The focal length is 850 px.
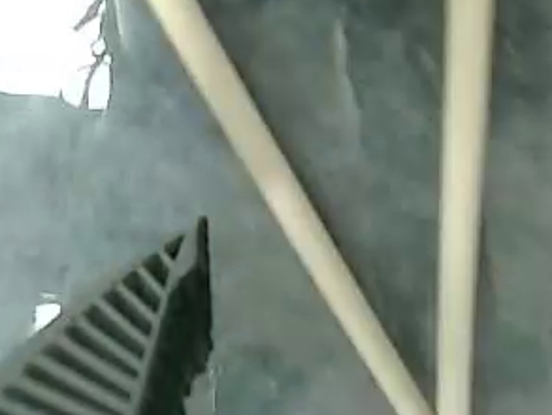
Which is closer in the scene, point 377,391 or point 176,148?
point 176,148

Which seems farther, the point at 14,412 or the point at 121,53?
the point at 121,53

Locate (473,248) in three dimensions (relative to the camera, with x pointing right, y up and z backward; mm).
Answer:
(34, -7, -146)

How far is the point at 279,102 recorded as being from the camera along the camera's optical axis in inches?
5.09

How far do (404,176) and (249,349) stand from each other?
0.047 m

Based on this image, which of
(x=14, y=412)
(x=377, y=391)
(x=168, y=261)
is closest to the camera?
(x=14, y=412)

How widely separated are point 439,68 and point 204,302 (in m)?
0.049

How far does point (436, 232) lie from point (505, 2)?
0.138 feet

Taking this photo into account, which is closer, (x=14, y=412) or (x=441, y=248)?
(x=14, y=412)

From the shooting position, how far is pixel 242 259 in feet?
0.486

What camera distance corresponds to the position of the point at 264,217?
14.3 centimetres

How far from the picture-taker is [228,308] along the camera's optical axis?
15.5 centimetres

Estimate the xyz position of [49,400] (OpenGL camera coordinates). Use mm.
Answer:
(-24, -20, -93)

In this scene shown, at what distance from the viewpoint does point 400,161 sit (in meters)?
0.135

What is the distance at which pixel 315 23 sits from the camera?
0.398ft

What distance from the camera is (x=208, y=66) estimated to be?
122 mm

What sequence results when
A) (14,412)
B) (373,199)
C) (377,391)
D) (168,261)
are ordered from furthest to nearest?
(377,391), (373,199), (168,261), (14,412)

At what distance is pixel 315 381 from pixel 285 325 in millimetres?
16

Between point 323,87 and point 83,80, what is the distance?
36 mm

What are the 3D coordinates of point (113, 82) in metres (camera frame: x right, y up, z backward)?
(-0.025, 0.019, -0.128)

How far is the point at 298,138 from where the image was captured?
0.133 metres

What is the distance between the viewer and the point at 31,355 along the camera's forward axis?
0.099 m

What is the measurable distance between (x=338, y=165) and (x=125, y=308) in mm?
44
